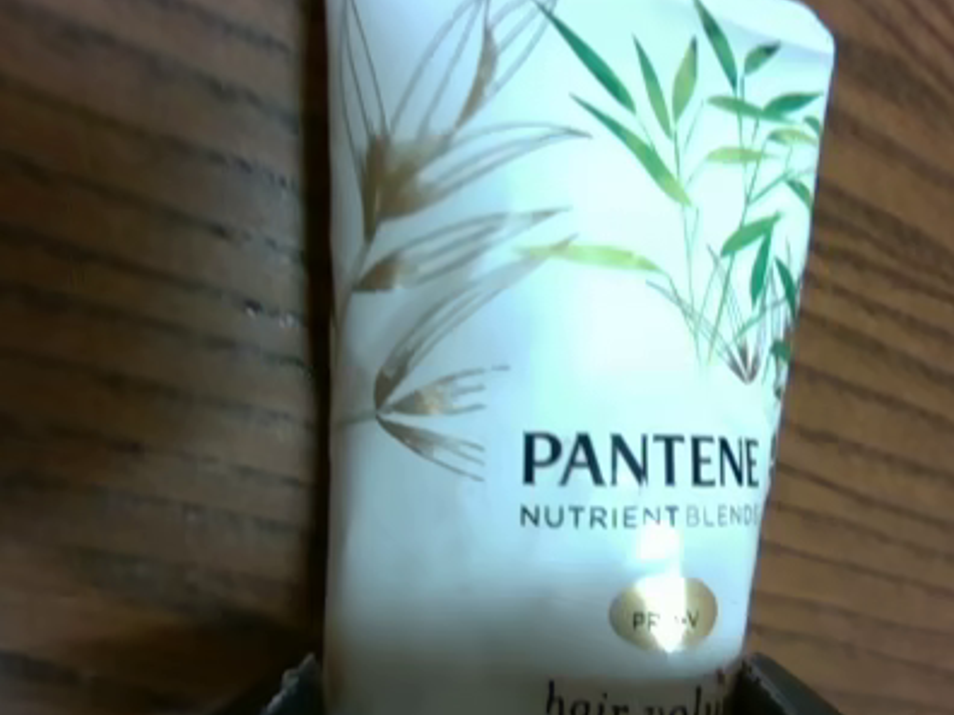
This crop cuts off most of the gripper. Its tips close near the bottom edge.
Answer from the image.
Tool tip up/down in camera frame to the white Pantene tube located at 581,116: up
